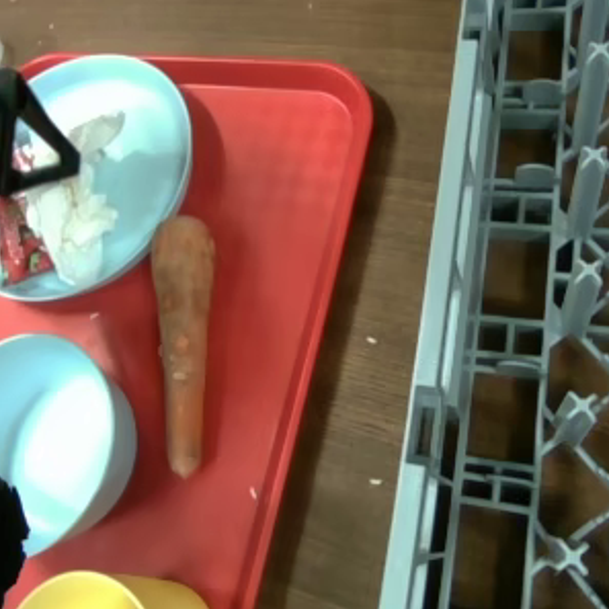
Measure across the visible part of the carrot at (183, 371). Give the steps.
True size ~ 14.3 cm
Edge pixels: (183, 218), (183, 476)
Size in the image = 476 - 218 = 258 px
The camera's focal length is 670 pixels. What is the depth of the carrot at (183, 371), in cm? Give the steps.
Distance from the camera = focal length * true size / size in the image = 670 * 14.3 / 258 = 37.1 cm
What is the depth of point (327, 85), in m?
0.428
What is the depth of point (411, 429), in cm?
24.9
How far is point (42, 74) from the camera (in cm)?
47.8
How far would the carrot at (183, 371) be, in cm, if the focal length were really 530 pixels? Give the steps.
Distance from the camera = focal length * true size / size in the image = 530 * 14.3 / 258 = 29.4 cm
